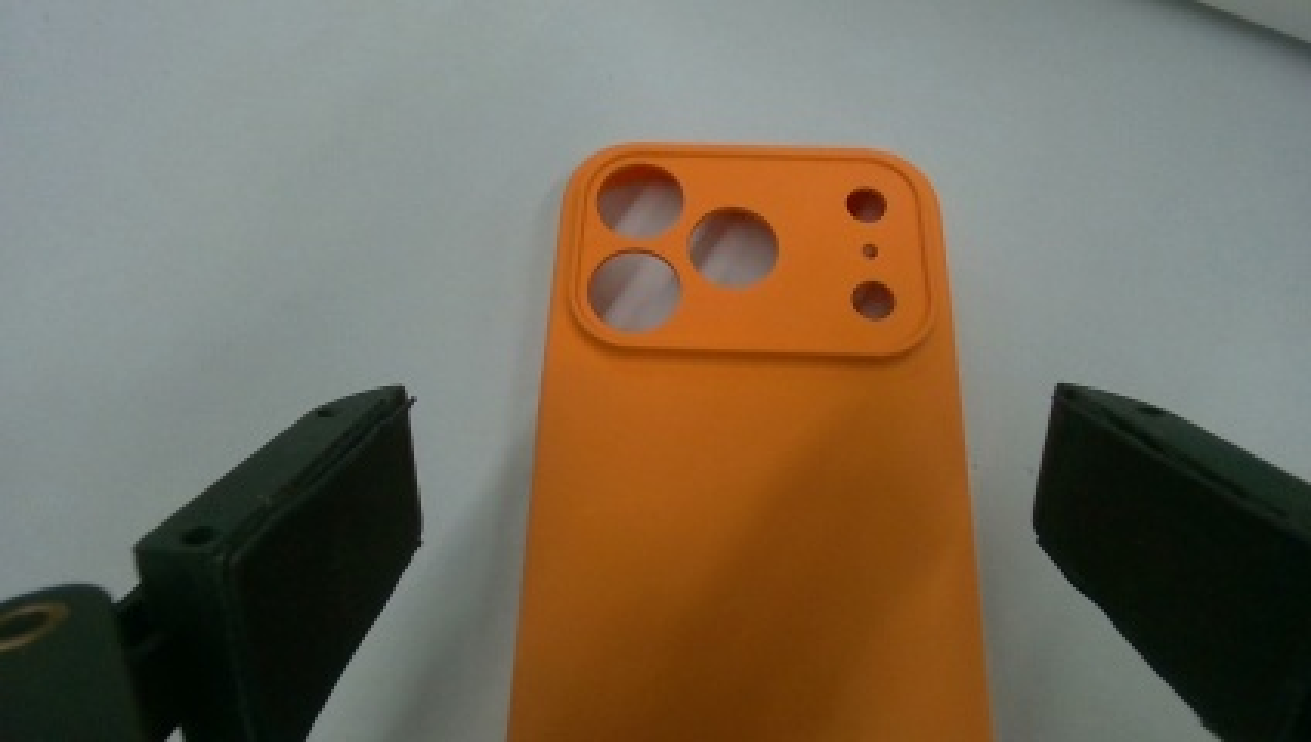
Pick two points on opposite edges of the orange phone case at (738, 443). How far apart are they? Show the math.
Physical size ≈ 7.3 cm
Endpoints: (539, 443), (963, 443)
Size in the image = 963 - 539 = 424 px
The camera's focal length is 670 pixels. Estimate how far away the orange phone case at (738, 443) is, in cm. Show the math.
Distance = focal length * physical size / size in the image = 670 * 7.3 / 424 = 11.5 cm
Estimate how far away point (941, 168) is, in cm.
14.5
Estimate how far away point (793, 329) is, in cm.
12.1
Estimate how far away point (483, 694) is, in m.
0.116
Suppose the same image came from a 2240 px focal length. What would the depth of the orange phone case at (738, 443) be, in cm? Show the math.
Distance = focal length * physical size / size in the image = 2240 * 7.3 / 424 = 38.6 cm
